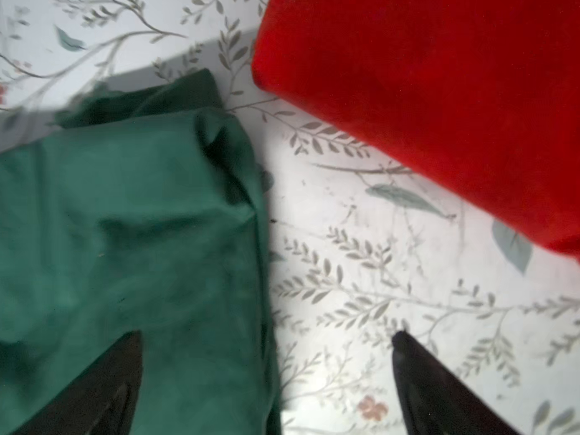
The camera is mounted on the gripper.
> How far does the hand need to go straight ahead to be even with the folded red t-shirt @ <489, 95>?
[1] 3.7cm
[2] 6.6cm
1
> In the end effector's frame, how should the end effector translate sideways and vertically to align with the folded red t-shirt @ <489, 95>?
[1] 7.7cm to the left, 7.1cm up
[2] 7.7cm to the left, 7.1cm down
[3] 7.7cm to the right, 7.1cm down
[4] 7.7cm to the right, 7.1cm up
4
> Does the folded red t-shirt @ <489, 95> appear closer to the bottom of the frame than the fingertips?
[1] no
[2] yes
1
